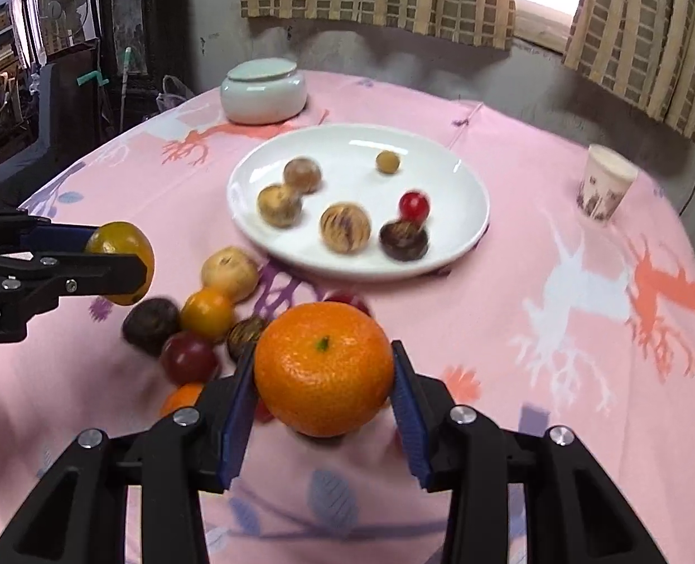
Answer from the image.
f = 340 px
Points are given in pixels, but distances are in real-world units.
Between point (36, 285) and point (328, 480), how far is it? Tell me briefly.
The distance of point (328, 480) from point (36, 285) is about 7.1 in.

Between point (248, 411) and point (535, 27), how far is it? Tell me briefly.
The distance of point (535, 27) from point (248, 411) is about 43.0 in.

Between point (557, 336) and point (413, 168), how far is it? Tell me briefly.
The distance of point (413, 168) from point (557, 336) is about 9.6 in.

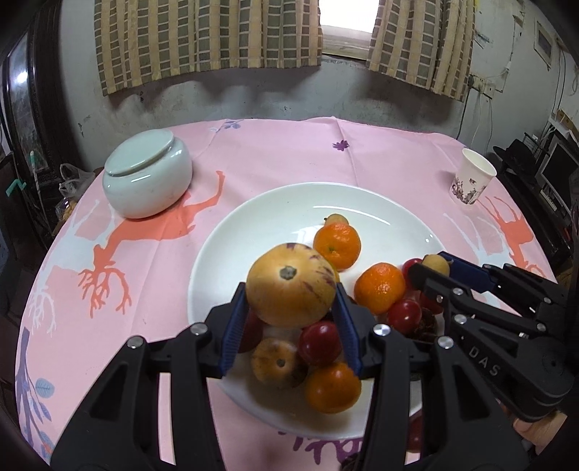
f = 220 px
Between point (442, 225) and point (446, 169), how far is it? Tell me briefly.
The distance of point (446, 169) from point (442, 225) is about 7.0 in.

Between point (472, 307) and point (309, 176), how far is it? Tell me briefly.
The distance of point (309, 176) from point (472, 307) is about 10.4 in.

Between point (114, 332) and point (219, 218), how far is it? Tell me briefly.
The distance of point (219, 218) from point (114, 332) is about 7.1 in.

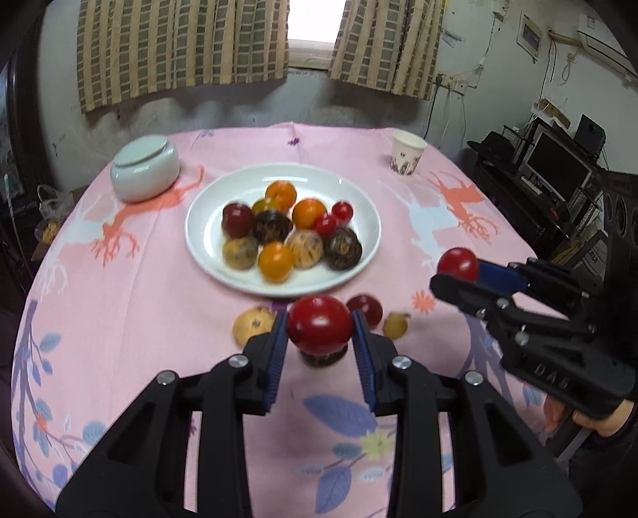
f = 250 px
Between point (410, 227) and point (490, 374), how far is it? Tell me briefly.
The distance of point (490, 374) from point (410, 227) is about 9.9 in.

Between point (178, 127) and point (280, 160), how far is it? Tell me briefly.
The distance of point (280, 160) from point (178, 127) is about 30.0 in.

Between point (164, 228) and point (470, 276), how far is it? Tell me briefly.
The distance of point (470, 276) from point (164, 228) is about 14.2 in.

